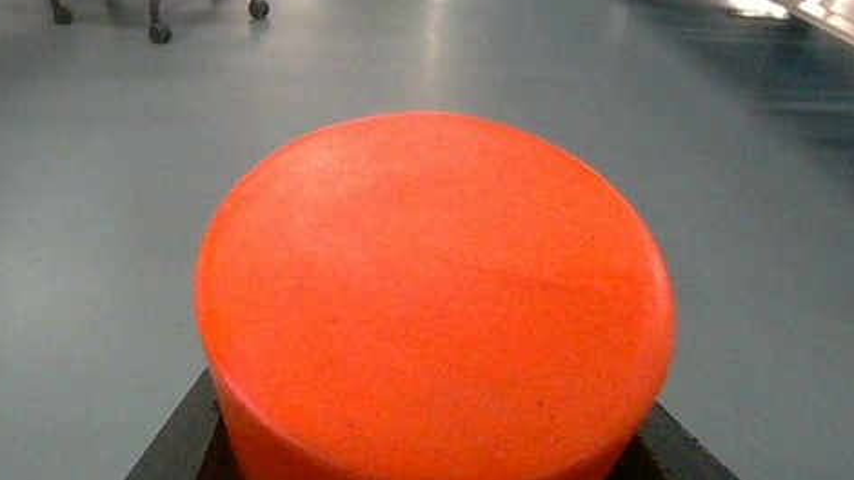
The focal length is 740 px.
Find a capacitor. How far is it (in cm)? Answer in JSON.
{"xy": [436, 333], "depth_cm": 6.4}
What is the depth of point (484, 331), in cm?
6.4
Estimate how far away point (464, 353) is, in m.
0.063
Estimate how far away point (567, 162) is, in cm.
7.6
